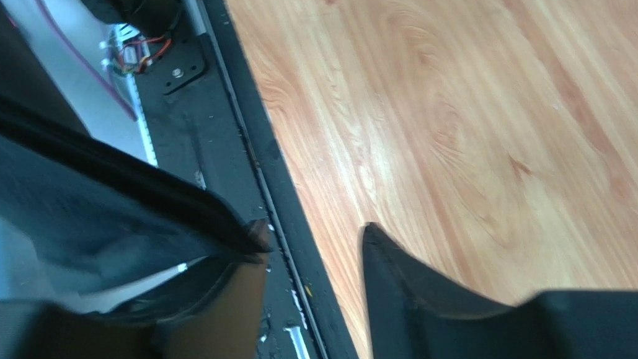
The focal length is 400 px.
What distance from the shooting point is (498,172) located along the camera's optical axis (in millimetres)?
358

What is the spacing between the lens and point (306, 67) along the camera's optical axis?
0.438 metres

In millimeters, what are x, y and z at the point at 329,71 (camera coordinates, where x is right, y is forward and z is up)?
(11, 429, 115)

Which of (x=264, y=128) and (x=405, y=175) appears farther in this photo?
(x=264, y=128)

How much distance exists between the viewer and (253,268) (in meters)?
0.113

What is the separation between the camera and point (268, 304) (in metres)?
0.418

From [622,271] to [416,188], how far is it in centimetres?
17.5

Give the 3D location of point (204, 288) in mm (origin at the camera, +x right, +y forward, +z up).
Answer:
(-25, 85, -23)

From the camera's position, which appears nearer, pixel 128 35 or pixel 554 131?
pixel 554 131

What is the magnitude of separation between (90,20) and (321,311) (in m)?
0.515

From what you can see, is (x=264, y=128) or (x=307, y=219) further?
(x=264, y=128)

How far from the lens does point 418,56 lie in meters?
0.396

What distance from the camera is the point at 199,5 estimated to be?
1.641 feet

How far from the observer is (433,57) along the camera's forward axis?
1.282ft

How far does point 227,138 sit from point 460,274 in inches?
11.26

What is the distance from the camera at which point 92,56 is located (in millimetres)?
554

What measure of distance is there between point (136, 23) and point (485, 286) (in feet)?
1.531
